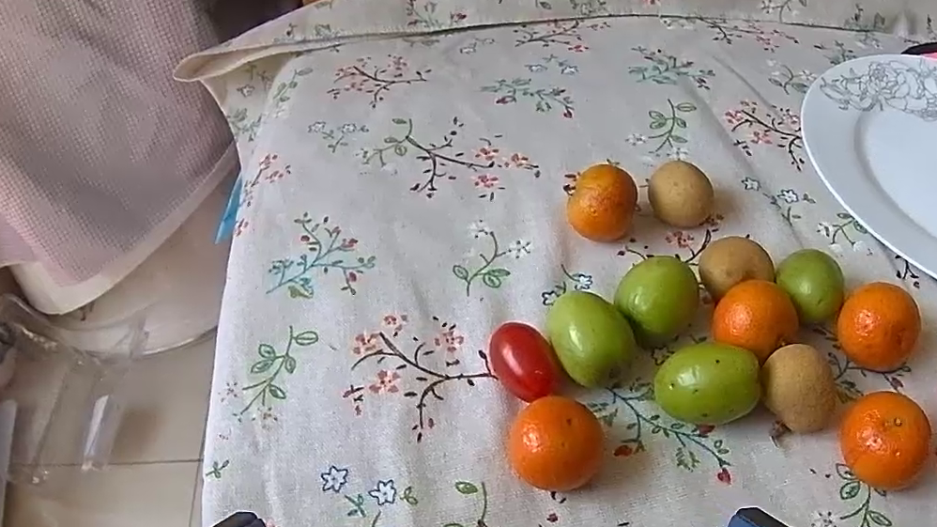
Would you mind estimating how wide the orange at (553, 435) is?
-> 3 cm
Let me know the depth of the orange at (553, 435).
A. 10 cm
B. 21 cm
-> B.
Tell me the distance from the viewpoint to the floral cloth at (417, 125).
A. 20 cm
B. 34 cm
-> B.
